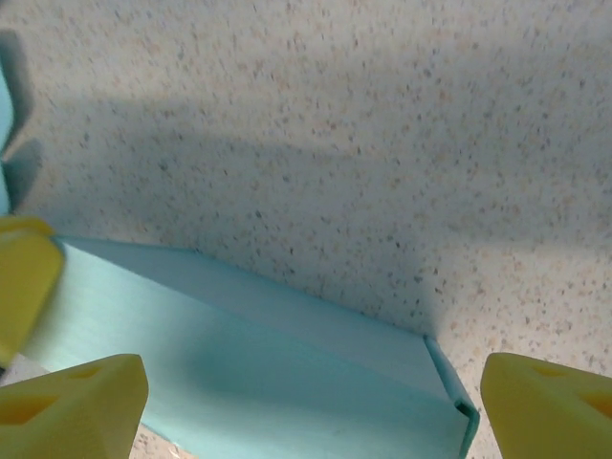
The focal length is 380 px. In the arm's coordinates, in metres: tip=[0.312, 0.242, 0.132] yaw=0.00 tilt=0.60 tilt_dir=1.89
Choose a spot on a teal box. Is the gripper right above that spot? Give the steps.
Teal box: at (266, 370)
Spot straight below the gripper: (323, 359)
Offset right in the picture ≈ -0.017 m
Offset up in the picture ≈ -0.004 m
Picture right, in the arm's axes = (cos(yaw), sin(yaw)) = (cos(0.00), sin(0.00)) = (1.000, 0.000)
Picture up, in the arm's axes = (-sin(yaw), cos(yaw)) = (0.000, 1.000)
Move = offset right * picture right + offset up * picture up = -0.017 * (1.000, 0.000) + (-0.004) * (0.000, 1.000) = (-0.017, -0.004) m
Target = tip + move = (0.312, 0.242) + (-0.017, -0.004) = (0.295, 0.238) m
Length of the move = sqrt((-0.017)^2 + (-0.004)^2) = 0.017 m
Lined up (within 0.02 m)? 0.017 < 0.02, so yes
